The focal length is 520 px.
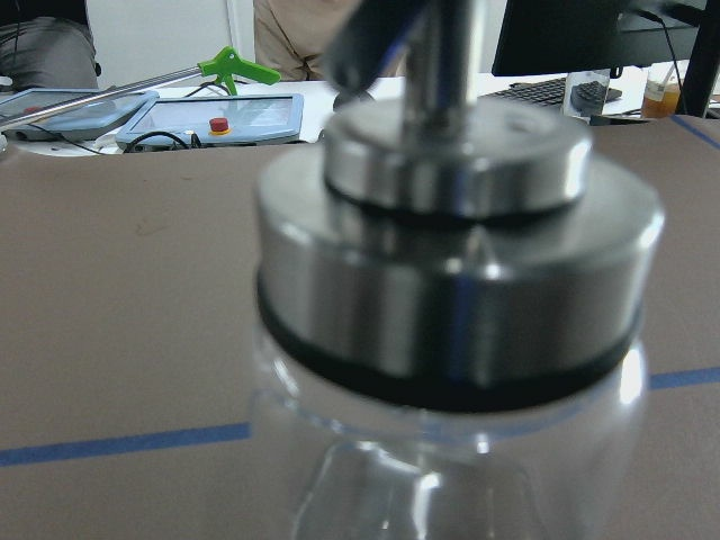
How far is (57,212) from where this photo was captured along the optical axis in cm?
45.8

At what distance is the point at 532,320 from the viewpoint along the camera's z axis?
281 millimetres

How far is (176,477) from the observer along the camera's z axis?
0.782 ft

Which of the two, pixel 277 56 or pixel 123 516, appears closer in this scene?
pixel 123 516

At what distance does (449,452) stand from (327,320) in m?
0.088

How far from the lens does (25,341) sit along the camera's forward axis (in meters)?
0.317

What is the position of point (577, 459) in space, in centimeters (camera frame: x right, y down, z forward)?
(10.2, 9.0, 24.5)

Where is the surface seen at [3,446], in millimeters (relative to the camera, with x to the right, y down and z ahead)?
(-175, 87, 253)

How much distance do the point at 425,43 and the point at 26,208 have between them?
1.264ft

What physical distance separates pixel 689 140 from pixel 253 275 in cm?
52.3

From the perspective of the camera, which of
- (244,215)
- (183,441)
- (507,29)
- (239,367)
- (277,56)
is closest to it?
(183,441)

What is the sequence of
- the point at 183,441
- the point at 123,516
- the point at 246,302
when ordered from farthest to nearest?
the point at 246,302
the point at 183,441
the point at 123,516

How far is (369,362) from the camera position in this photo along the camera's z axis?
0.881ft

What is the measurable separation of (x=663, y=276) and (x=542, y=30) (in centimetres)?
44.0

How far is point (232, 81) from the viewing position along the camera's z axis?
0.999 metres

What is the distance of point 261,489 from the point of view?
0.233 meters

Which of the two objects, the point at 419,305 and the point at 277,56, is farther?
the point at 277,56

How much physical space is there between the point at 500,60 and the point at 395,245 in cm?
51.9

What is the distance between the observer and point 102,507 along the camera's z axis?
22.6cm

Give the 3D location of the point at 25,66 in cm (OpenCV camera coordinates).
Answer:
(-80.6, -48.3, 124.1)

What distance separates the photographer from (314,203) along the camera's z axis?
1.047ft

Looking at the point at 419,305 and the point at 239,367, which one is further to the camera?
the point at 239,367

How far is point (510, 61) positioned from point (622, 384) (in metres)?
0.528
